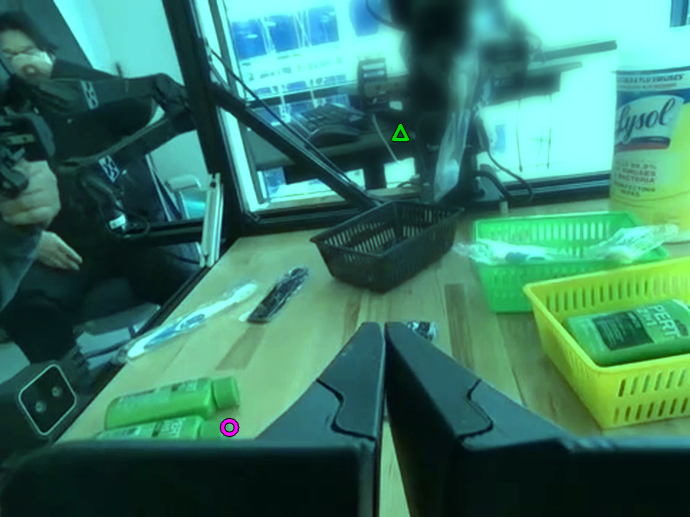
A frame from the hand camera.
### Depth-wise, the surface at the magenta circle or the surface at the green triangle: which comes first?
The surface at the magenta circle, I think.

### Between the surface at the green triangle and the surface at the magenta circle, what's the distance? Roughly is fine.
approx 0.80 m

